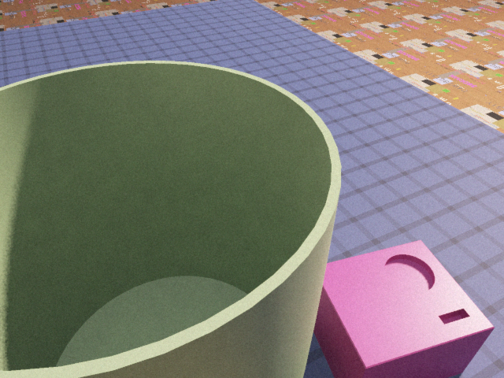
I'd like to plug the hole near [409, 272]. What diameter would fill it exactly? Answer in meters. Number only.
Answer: 0.025
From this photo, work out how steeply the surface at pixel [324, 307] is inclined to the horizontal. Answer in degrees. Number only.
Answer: 90
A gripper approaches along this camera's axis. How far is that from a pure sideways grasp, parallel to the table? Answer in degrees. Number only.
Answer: 40
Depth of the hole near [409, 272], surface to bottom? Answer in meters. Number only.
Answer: 0.004
